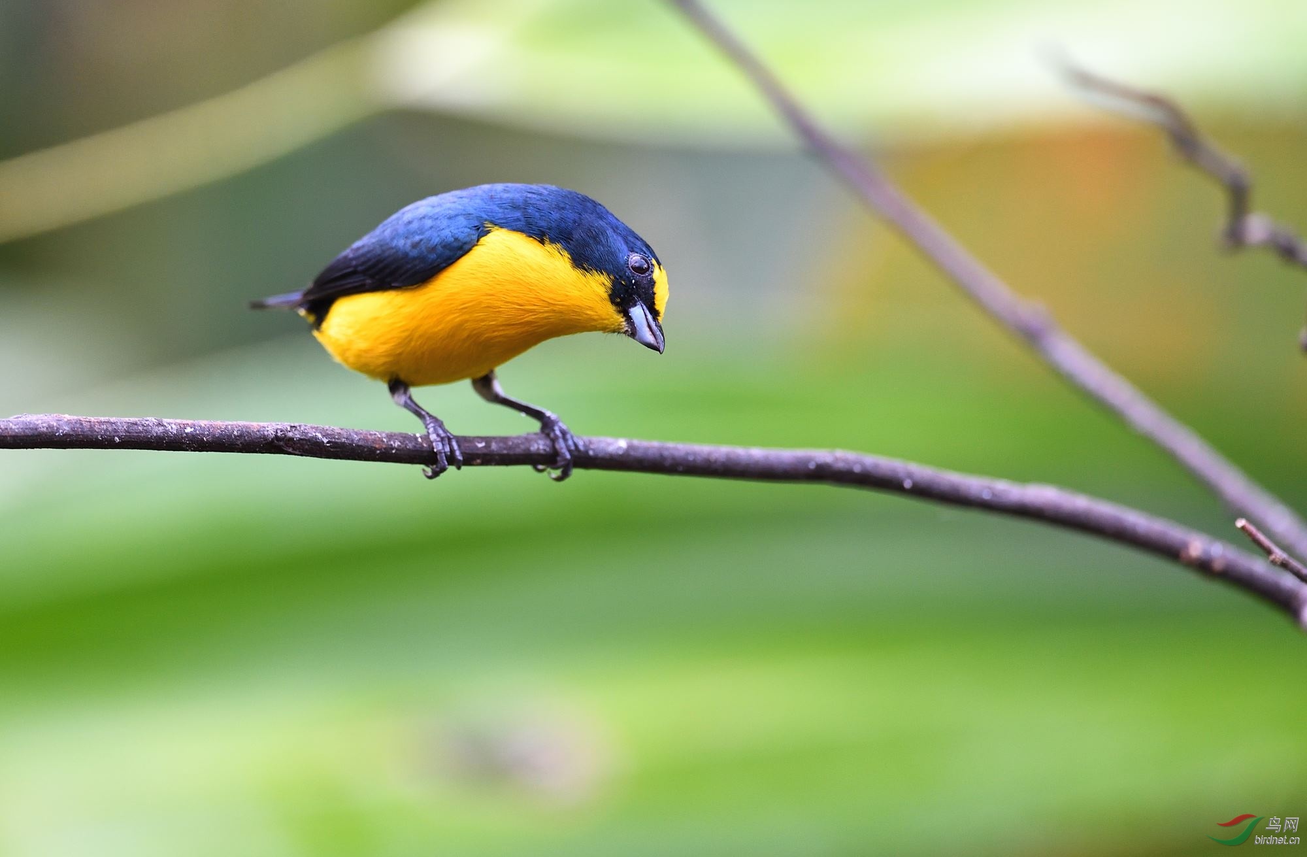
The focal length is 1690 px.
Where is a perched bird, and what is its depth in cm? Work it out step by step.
Pixel: (481, 294)
Edge pixels: (253, 306), (661, 267)
Apparent size = sqrt((661 - 253)**2 + (306 - 267)**2) = 410 px
Physical size ~ 9.0 cm
Depth = focal length * physical size / apparent size = 1690 * 9.0 / 410 = 37.1 cm
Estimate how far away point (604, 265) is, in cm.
34.5
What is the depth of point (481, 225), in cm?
37.0
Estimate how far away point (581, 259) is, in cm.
34.9
